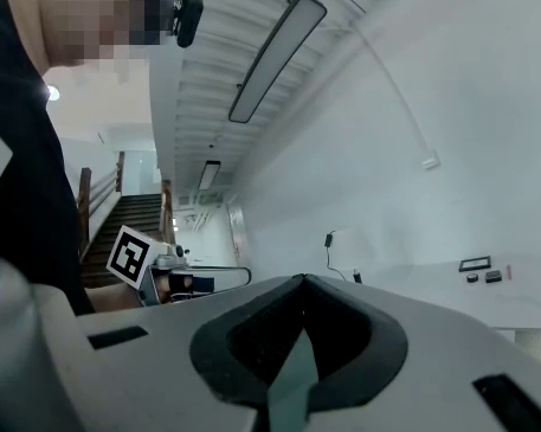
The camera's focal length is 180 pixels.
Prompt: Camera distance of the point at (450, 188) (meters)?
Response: 0.607m

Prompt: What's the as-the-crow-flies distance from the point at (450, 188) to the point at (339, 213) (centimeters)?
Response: 78.2cm

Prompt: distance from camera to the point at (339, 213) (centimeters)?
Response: 129.0cm

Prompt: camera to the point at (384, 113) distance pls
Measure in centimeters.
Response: 82.1cm

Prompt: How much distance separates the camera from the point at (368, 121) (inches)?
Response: 36.5in

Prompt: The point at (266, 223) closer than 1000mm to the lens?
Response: Nope

